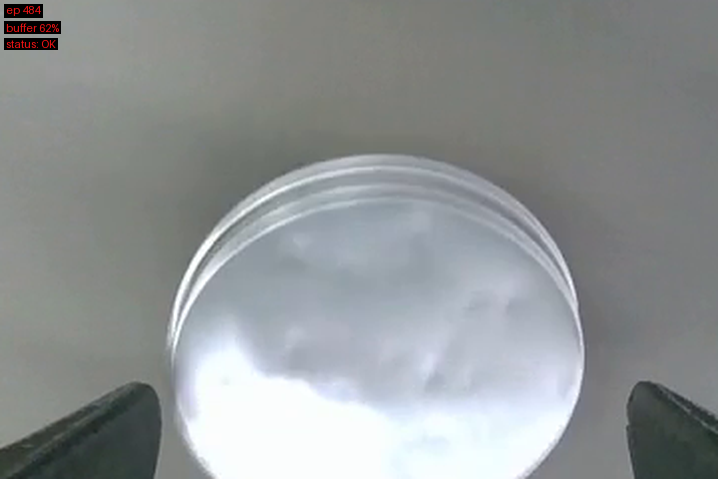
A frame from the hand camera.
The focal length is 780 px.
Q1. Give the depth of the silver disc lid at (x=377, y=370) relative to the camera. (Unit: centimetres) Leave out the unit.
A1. 13.8

